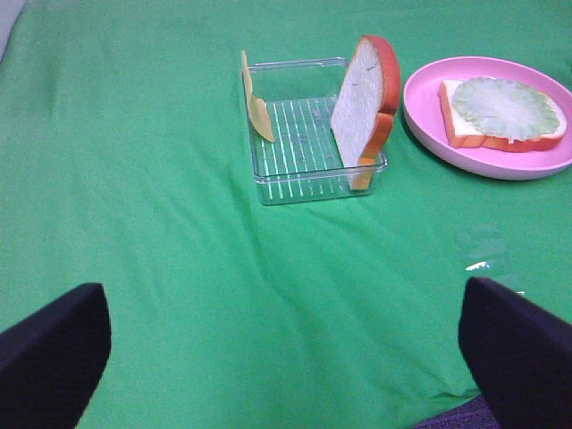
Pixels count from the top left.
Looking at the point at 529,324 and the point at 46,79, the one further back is the point at 46,79.
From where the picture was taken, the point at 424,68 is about 0.57 metres away.
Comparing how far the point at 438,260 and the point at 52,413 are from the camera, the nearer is the point at 52,413.
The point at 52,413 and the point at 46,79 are 0.61 metres apart.
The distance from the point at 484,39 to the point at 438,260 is 0.41 metres.
